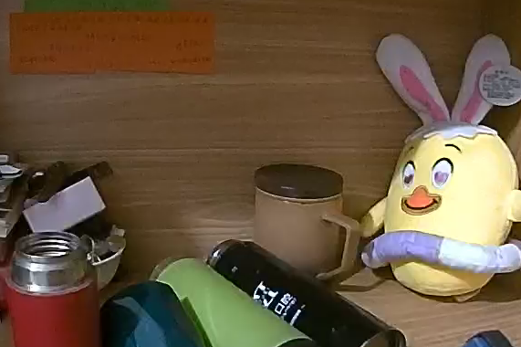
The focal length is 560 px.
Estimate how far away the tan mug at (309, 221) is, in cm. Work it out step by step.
Actual span ≈ 10.2 cm
Edge pixels: (254, 220), (357, 222)
Span in pixels = √((357 − 254)² + (222 − 220)²) = 103 px
Distance from the camera = focal length × actual span / span in pixels = 560 × 10.2 / 103 = 55.5 cm
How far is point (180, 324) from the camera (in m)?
0.385
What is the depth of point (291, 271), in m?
0.476
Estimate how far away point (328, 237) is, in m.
0.538
